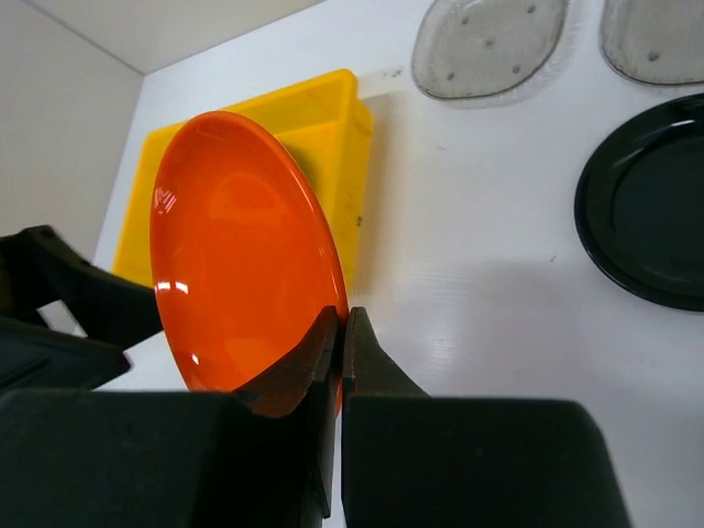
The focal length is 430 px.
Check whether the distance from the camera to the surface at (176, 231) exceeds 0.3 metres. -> No.
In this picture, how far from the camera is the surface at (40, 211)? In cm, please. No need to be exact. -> 68 centimetres.
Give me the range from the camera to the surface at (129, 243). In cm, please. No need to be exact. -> 58 centimetres.
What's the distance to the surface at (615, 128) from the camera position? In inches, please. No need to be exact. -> 13 inches.
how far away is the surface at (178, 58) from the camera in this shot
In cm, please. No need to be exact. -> 74 centimetres.
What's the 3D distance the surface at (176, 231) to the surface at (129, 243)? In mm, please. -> 430 millimetres.
